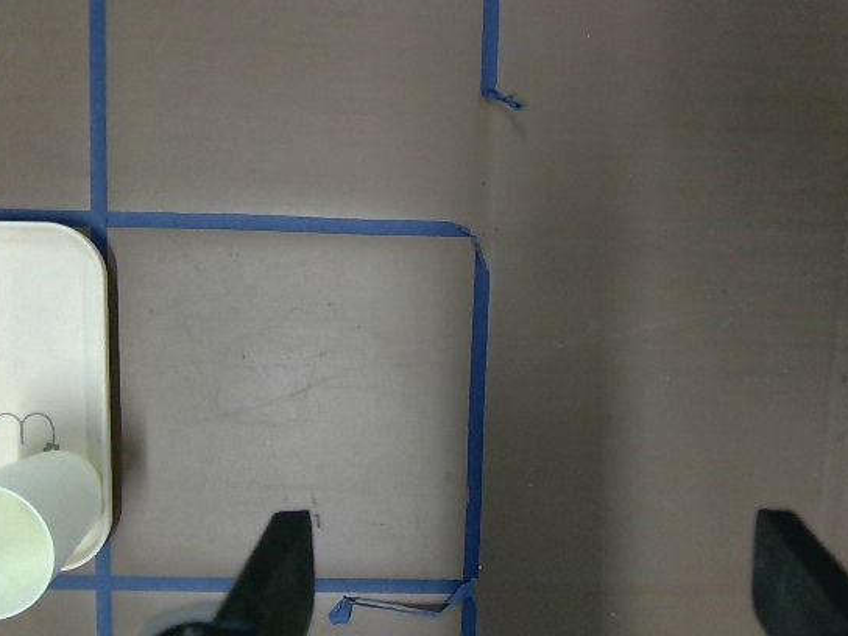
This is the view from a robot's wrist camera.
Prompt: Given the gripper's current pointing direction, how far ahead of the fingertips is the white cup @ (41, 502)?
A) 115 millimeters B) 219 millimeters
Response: B

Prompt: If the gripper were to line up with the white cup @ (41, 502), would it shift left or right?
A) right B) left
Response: B

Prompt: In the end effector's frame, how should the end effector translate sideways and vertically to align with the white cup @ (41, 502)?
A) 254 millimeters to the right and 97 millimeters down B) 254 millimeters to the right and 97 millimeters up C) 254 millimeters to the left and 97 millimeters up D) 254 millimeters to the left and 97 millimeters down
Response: D

